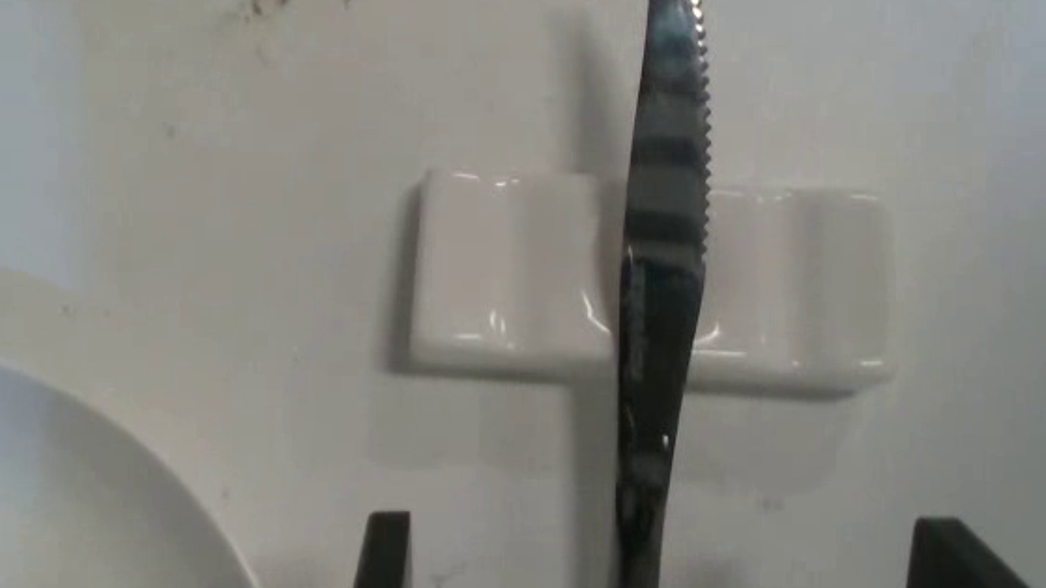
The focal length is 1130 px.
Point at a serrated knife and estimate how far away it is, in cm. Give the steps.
Position in the image: (657, 326)
Endpoints: (620, 318), (696, 323)
Span in pixels = sqrt((696 - 620)^2 + (323 - 318)^2) = 76 px
True span: about 1.6 cm
Depth = focal length * true span / span in pixels = 1130 * 1.6 / 76 = 23.8 cm
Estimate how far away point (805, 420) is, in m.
0.257
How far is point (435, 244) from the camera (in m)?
0.249
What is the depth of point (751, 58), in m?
0.266
